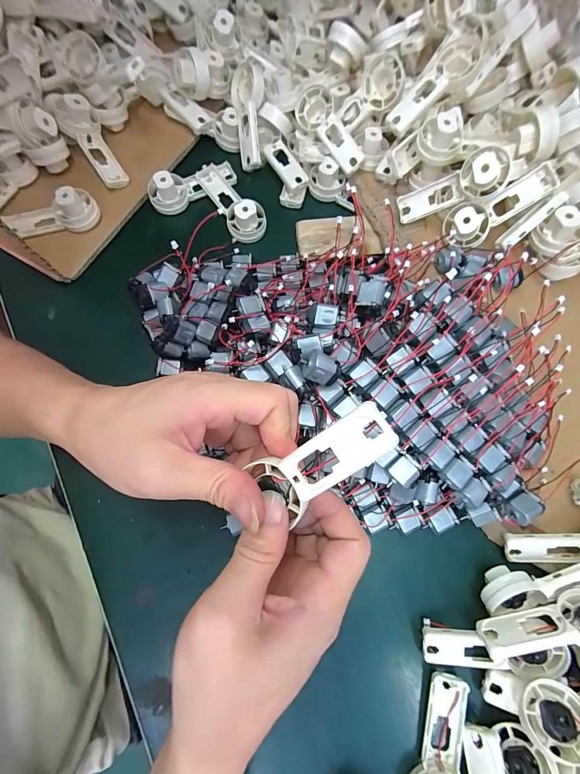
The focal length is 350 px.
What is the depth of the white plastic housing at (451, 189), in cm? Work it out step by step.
Edge pixels: (396, 204), (511, 160)
Real span ≈ 11.0 cm
Span in the image = √((511 − 396)² + (204 − 160)²) = 123 px
Distance = focal length × real span ÷ span in the image = 350 × 11.0 ÷ 123 = 31.3 cm
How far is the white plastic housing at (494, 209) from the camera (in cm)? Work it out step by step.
Edge pixels: (445, 235), (560, 179)
Real span ≈ 11.4 cm
Span in the image = √((560 − 445)² + (235 − 179)²) = 128 px
Distance = focal length × real span ÷ span in the image = 350 × 11.4 ÷ 128 = 31.2 cm
